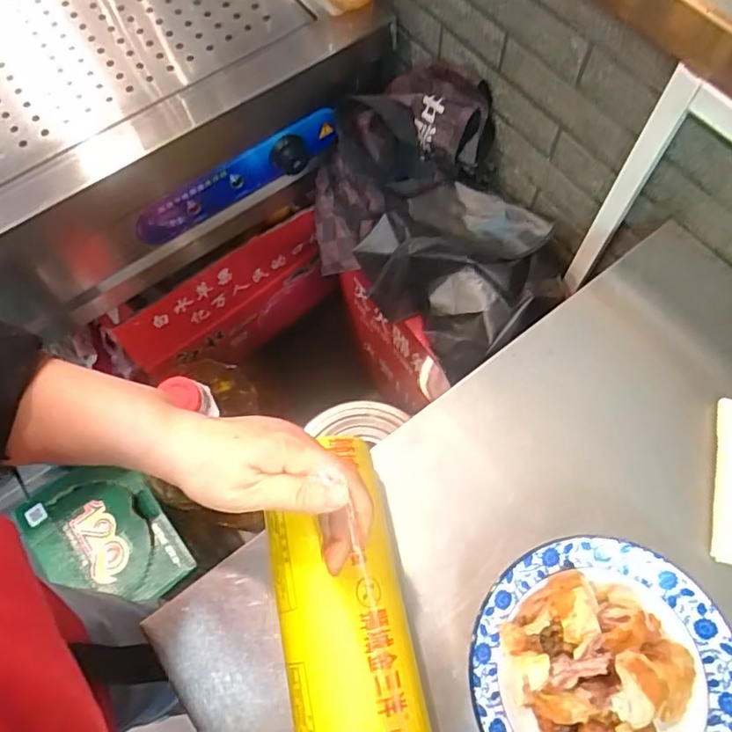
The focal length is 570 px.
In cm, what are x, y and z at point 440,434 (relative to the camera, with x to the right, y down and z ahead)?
(6.2, 5.7, 48.0)

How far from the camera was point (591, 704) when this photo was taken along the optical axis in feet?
1.156

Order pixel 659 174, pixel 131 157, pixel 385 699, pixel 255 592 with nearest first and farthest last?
pixel 385 699
pixel 255 592
pixel 659 174
pixel 131 157

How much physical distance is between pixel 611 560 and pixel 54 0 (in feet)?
2.909

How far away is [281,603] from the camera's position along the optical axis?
1.225ft

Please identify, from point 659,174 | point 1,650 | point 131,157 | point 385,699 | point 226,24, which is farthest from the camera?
point 226,24

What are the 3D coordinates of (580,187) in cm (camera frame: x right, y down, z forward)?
(23.0, -19.2, 61.4)

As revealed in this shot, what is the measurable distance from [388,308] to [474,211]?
158 millimetres

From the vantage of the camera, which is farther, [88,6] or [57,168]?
[88,6]

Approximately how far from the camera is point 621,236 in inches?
23.18

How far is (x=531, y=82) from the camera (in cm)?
57.5

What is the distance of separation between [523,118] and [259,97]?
295mm

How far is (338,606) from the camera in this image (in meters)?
0.355

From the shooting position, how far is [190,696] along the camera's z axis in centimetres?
41.3

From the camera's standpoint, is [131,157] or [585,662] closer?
[585,662]

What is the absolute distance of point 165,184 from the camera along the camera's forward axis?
2.235 feet

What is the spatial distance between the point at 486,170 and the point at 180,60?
39.0 centimetres

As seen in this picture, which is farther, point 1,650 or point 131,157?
point 131,157

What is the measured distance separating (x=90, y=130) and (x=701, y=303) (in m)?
0.662

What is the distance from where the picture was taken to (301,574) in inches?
14.39

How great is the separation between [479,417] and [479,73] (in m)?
0.394

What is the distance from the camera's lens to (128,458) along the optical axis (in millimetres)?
320

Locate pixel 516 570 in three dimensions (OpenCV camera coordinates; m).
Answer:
(0.104, 0.141, 0.394)
